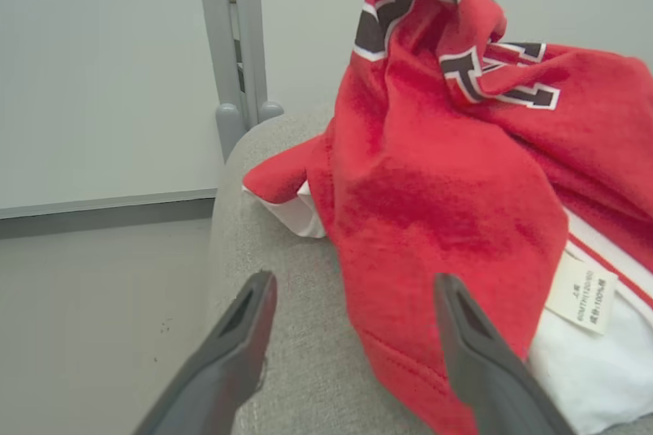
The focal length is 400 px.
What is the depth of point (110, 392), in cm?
52.7
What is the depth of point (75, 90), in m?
0.58
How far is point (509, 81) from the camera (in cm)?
15.7
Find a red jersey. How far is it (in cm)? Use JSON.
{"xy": [455, 205], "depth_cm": 13.9}
